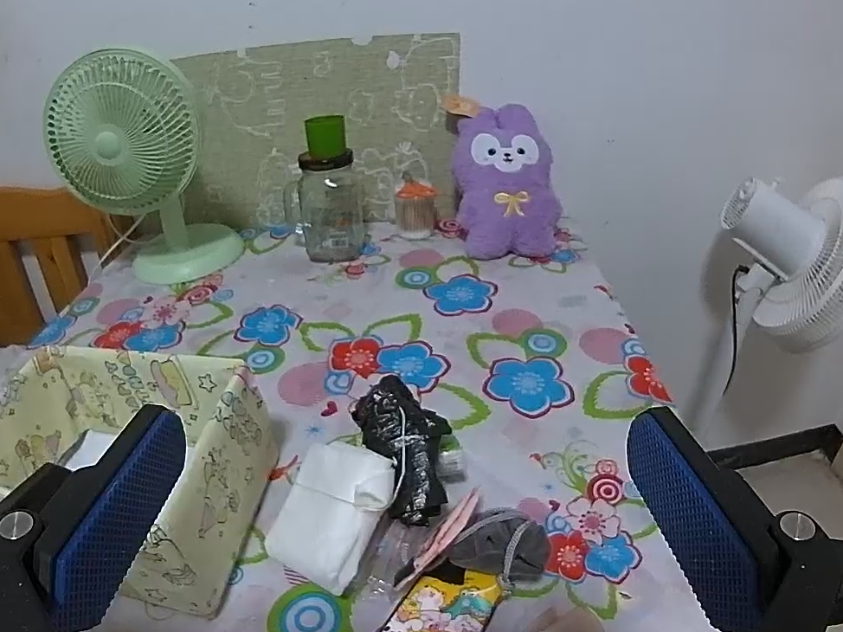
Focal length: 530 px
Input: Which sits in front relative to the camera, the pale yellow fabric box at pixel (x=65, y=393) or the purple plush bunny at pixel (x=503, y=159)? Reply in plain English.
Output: Out of the pale yellow fabric box at pixel (x=65, y=393) and the purple plush bunny at pixel (x=503, y=159), closest to the camera is the pale yellow fabric box.
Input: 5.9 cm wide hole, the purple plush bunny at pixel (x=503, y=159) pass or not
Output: No.
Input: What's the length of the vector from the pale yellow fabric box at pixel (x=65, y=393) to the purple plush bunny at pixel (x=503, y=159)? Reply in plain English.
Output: Between the pale yellow fabric box at pixel (x=65, y=393) and the purple plush bunny at pixel (x=503, y=159), the distance is 57.5 cm.
